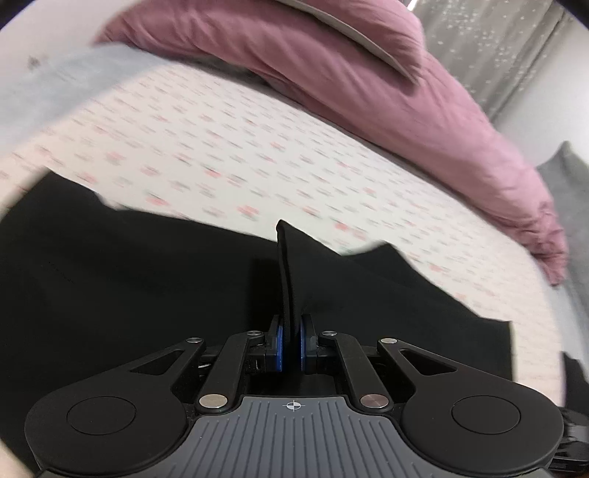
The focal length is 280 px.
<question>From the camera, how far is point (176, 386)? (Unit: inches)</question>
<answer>2.5 in</answer>
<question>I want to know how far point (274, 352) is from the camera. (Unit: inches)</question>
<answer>3.8 in</answer>
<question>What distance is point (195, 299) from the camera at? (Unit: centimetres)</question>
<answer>16.5 cm</answer>
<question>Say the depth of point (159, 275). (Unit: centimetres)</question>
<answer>16.4 cm</answer>
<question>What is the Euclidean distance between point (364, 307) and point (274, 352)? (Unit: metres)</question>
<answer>0.116 m</answer>
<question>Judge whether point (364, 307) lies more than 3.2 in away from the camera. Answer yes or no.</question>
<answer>yes</answer>
